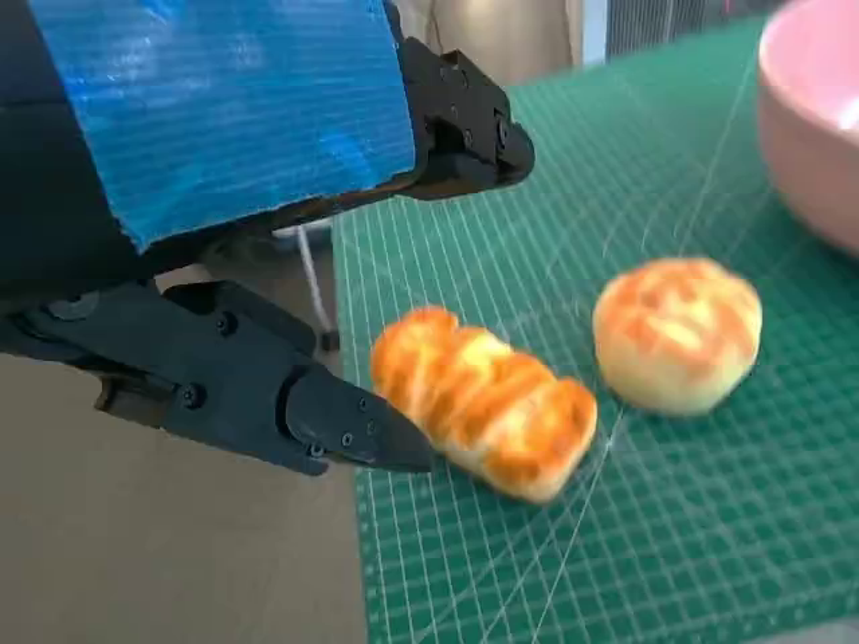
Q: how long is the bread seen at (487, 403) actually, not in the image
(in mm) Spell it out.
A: one hundred six millimetres
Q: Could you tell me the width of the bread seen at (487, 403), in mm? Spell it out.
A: fifty-five millimetres
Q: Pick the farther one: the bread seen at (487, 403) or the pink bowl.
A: the pink bowl
